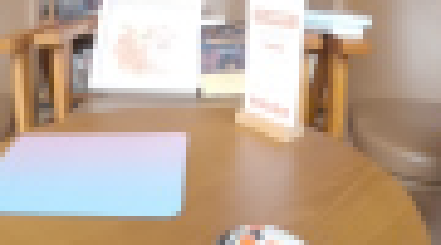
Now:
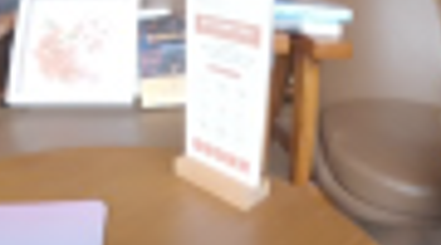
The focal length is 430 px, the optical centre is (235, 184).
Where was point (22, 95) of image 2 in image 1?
[101, 82]
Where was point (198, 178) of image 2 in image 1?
[253, 124]
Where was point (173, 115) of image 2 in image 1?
[228, 102]
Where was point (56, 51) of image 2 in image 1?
[131, 48]
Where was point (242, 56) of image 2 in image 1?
[285, 35]
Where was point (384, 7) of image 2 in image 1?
[406, 20]
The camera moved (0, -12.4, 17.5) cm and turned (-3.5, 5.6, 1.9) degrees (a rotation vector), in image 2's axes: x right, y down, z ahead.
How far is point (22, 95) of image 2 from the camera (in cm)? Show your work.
Same point in image 1: (101, 82)
Lens distortion: too large to triangulate
Depth ≈ 84.4 cm
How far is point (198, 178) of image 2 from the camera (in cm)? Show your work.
Same point in image 1: (253, 124)
Lens distortion: small
Corrected for the turn = (253, 124) rotated by (3.5, -5.6, -1.9) degrees = (208, 97)
Disparity in y = 97 - 178 = -81 px
Pixels from centre = 97 - 184 = -87 px
Depth = (focal length × move down - pixels from centre × move ahead) / disparity = (430 × (-12.4) - (-87) × 17.5) / (-81) = (-5332 - (-1522.5)) / (-81) = -3809.5 / (-81) = 47.0 cm
